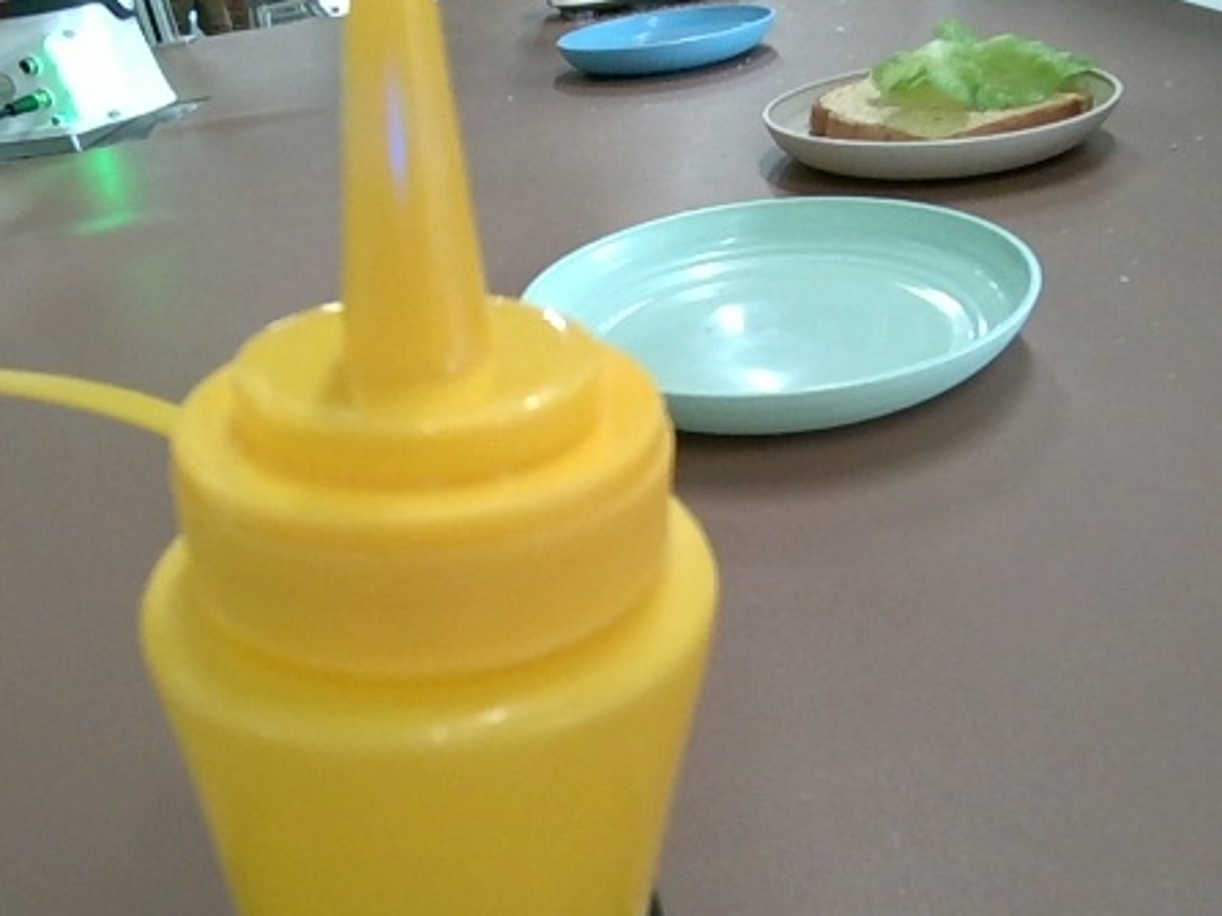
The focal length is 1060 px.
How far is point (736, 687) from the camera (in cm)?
26.2
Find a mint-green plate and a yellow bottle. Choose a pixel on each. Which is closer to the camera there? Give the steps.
Mint-green plate: at (799, 313), depth ≈ 43.2 cm
Yellow bottle: at (427, 608), depth ≈ 6.5 cm
Comparison: 6.5 < 43.2
Answer: yellow bottle
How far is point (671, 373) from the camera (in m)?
0.401
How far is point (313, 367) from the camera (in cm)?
6.9
